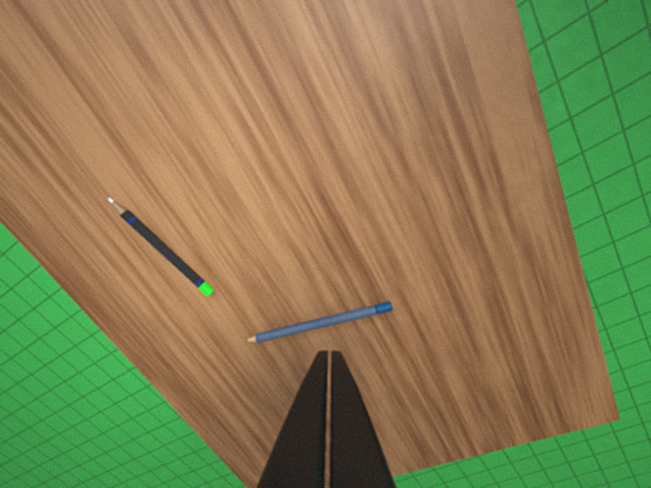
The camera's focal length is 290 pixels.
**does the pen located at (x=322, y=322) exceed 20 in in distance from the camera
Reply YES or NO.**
NO.

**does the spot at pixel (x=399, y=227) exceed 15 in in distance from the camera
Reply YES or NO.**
NO.

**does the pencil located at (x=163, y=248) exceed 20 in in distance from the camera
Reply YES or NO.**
NO.

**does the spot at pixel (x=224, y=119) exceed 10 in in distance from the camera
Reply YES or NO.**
NO.

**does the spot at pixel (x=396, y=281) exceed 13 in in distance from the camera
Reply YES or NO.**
NO.

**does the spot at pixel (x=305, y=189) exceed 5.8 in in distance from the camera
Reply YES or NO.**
YES.

